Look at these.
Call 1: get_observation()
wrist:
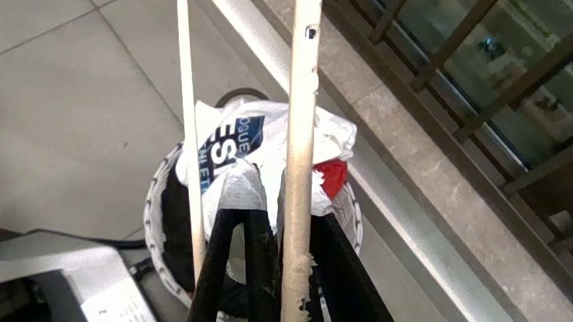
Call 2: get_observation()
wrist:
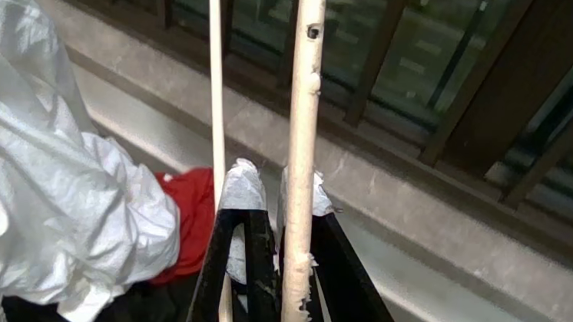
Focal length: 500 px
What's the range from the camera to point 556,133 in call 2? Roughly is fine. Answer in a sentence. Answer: The z-distance from the camera to point 556,133 in call 2 is 69 centimeters.
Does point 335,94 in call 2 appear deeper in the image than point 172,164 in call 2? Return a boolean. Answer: False
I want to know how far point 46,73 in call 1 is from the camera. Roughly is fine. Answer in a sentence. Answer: From the lens, point 46,73 in call 1 is about 124 centimeters away.
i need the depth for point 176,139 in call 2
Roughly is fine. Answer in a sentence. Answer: The photo places point 176,139 in call 2 at a depth of 98 centimeters.
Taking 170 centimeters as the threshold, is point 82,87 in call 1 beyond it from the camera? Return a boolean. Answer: False
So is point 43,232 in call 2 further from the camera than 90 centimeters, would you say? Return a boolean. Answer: False
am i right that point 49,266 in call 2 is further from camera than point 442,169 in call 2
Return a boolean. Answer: False
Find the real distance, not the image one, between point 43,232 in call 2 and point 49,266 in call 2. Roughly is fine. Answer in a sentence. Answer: The real-world distance between point 43,232 in call 2 and point 49,266 in call 2 is approximately 4 centimeters.
